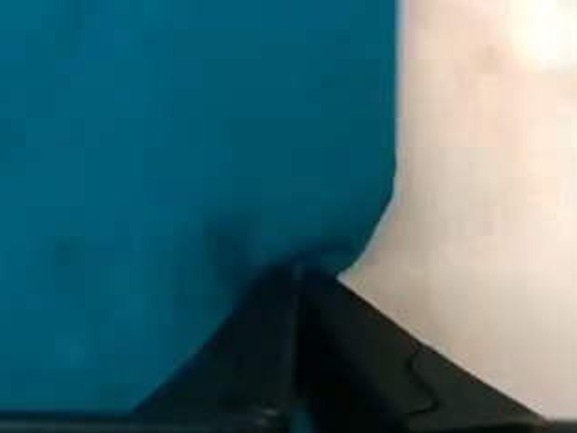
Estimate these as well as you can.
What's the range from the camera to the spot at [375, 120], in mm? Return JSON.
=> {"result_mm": 111}
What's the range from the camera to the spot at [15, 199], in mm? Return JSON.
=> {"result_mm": 111}
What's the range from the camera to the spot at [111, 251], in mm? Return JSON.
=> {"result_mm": 110}
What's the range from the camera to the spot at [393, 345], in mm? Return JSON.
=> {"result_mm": 76}
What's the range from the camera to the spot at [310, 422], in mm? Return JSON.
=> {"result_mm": 94}
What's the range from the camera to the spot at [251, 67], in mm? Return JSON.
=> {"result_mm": 112}
